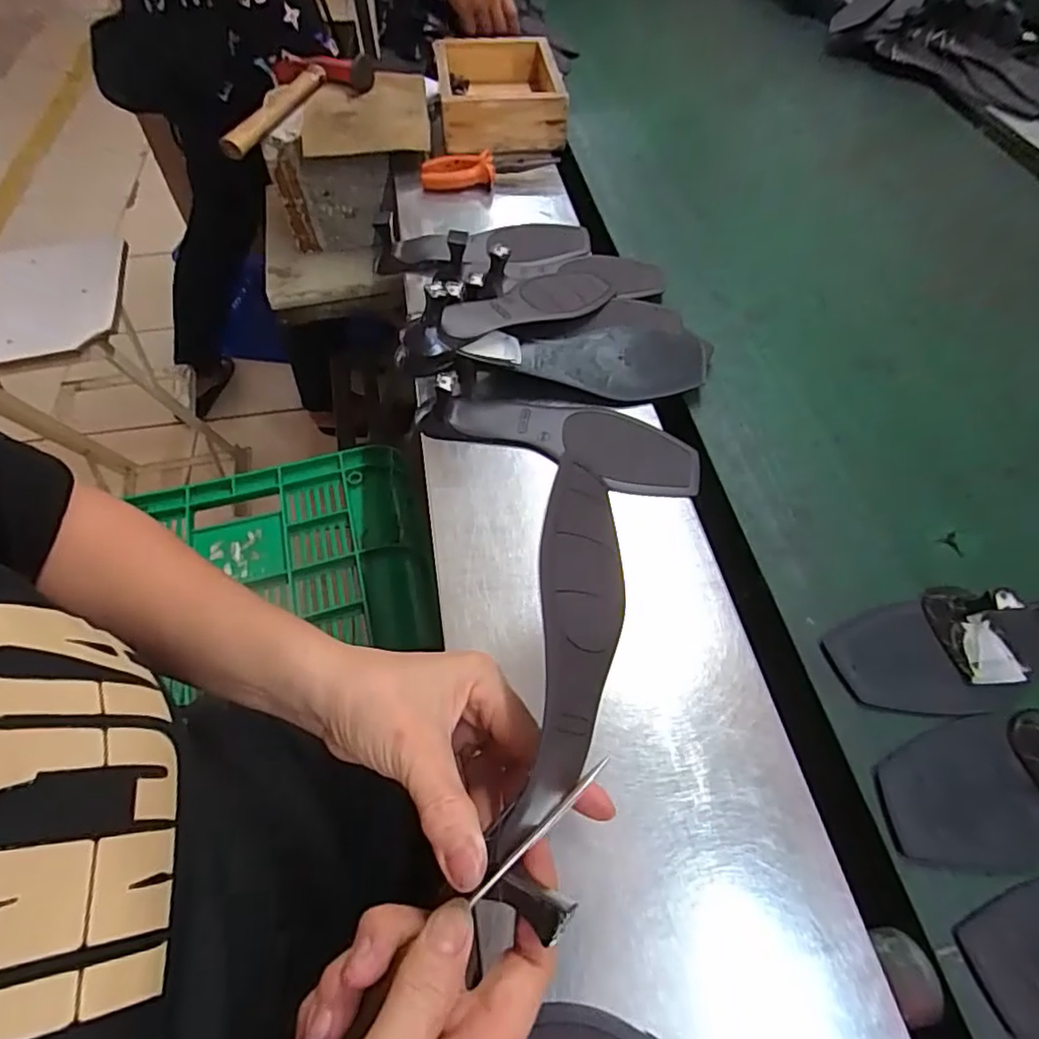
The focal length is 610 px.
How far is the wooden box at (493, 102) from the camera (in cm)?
76.8
